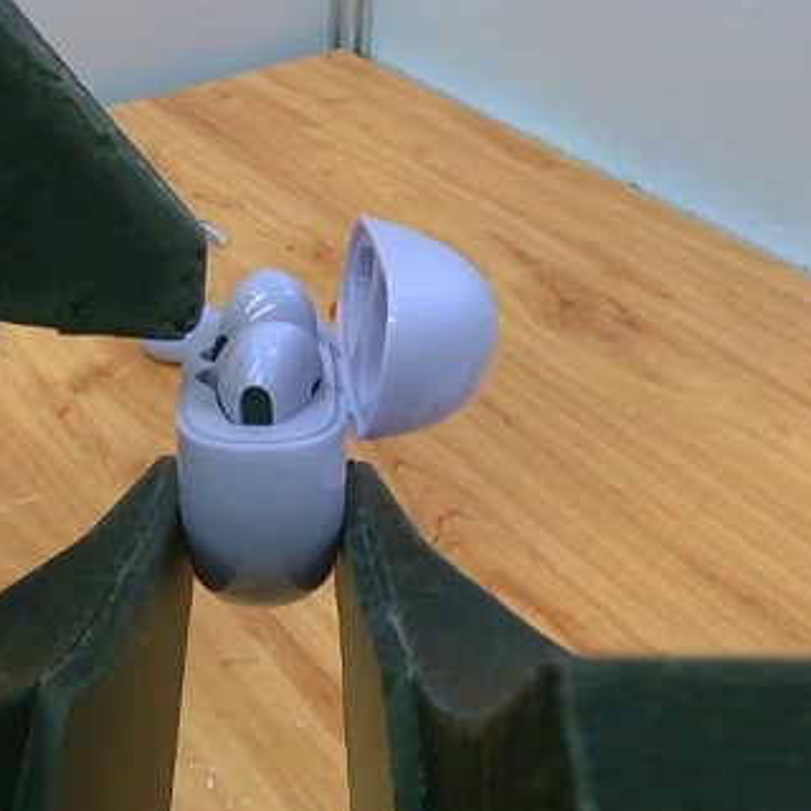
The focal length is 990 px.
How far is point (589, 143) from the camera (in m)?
0.781
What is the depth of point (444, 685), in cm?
7.1
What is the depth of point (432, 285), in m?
0.112
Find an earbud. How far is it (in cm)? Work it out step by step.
Position in the image: (262, 376)
Edges: (218, 399), (317, 346)
Size in the image = sqrt((317 - 218)^2 + (399 - 346)^2) = 112 px
True size ≈ 1.4 cm
Depth = focal length * true size / size in the image = 990 * 1.4 / 112 = 12.4 cm
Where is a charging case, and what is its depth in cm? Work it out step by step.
Position in the image: (409, 348)
Edges: (188, 542), (432, 241)
Size in the image = sqrt((432 - 188)^2 + (542 - 241)^2) = 387 px
True size ≈ 4.6 cm
Depth = focal length * true size / size in the image = 990 * 4.6 / 387 = 11.8 cm
